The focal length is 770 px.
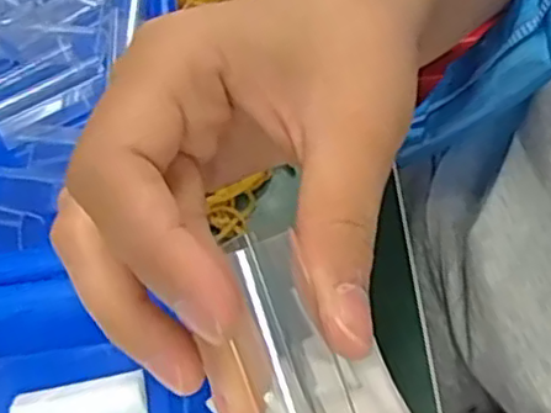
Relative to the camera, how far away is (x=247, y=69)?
0.184m

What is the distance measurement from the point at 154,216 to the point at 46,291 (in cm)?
14.9

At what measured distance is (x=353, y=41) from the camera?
19.9cm

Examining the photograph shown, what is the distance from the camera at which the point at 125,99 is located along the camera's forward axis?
0.170m

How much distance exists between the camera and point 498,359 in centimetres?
39.5

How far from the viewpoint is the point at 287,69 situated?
0.617 ft

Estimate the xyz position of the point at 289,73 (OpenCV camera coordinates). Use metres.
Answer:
(0.003, -0.033, 0.188)

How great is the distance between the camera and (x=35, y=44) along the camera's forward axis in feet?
1.158

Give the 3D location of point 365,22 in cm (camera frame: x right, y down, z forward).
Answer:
(2.4, -4.9, 20.3)

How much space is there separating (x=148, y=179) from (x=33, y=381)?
0.171 meters

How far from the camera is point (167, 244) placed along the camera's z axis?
158 mm

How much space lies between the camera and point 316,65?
19.1 cm

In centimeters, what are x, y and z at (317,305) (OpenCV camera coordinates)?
(0.9, 2.1, 16.7)

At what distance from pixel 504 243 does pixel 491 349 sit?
55 millimetres

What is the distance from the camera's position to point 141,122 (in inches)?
6.58
